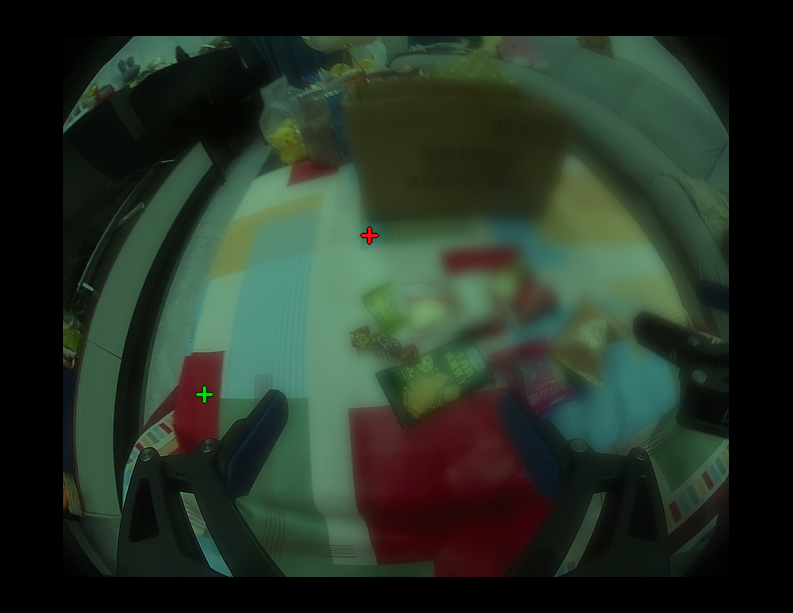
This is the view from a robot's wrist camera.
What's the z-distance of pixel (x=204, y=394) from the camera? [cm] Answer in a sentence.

The distance between the camera and pixel (x=204, y=394) comes out to 22.0cm.

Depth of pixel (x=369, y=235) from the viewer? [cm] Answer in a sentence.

Pixel (x=369, y=235) sits 28.8cm from the camera.

